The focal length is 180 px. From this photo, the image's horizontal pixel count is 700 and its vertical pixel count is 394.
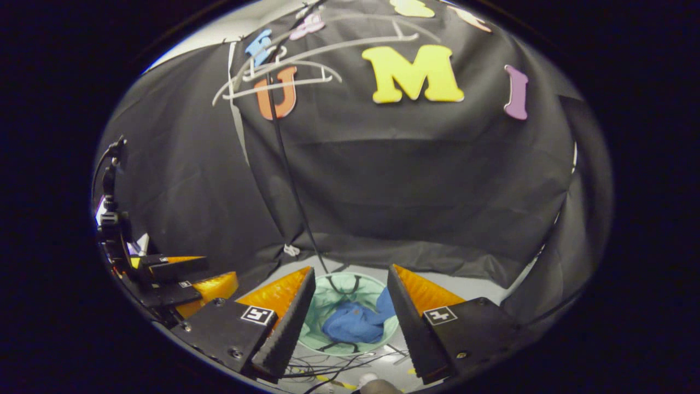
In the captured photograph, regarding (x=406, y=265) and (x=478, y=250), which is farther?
(x=406, y=265)

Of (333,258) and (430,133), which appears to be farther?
(333,258)

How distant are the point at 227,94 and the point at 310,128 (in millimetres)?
557

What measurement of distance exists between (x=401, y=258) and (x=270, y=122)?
3.916 ft

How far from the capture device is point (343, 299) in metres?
0.533

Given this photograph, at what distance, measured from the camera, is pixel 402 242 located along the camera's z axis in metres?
1.013

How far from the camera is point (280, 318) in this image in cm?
6.8

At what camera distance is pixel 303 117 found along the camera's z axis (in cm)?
70.3

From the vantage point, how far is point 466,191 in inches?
25.18

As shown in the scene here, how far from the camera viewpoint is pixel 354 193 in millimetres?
838

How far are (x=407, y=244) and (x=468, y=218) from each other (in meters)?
0.424

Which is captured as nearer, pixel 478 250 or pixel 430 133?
pixel 430 133

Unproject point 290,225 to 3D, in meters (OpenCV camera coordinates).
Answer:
(-0.416, 0.183, 1.126)

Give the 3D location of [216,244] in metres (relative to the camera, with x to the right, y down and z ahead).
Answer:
(-0.920, 0.332, 0.896)

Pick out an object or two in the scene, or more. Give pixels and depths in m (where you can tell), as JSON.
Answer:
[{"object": "blue clothes", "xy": [355, 323]}, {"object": "hamper", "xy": [328, 298], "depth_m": 0.511}, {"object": "hangers", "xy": [285, 71]}]

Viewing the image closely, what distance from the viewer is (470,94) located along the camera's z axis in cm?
39.7

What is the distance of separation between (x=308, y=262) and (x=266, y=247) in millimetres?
338

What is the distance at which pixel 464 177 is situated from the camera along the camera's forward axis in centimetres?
60.4
